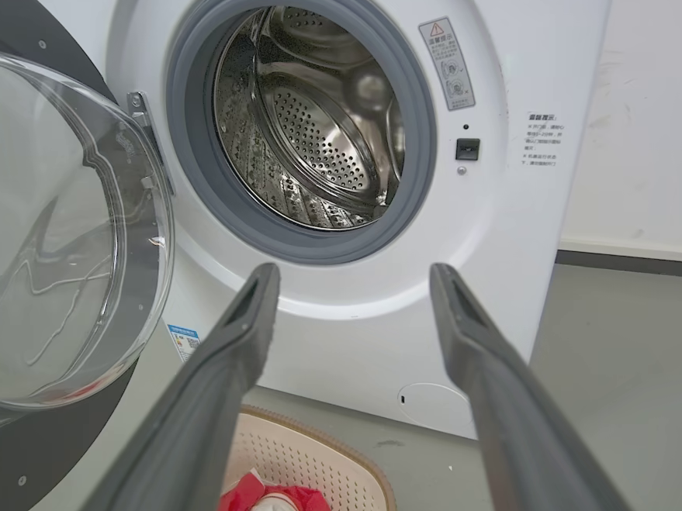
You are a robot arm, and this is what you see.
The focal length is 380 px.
Prompt: How far off is point <374, 163> from whoever took this picture (meters)?
Response: approximately 0.825 meters

Prompt: Find the real distance, not the image one, between point <642, 210> and point <336, 474>. Use meters.
Response: approximately 0.885 meters

Prompt: the depth at point <298, 34> (meters)?
Response: approximately 0.734 meters

Prompt: Please compare point <336, 474> and point <642, 210> and say which is nearer to the camera.
Response: point <336, 474>

Prompt: Give me the direct distance from point <485, 165> to point <538, 22>. Use meters.
Response: approximately 0.129 meters

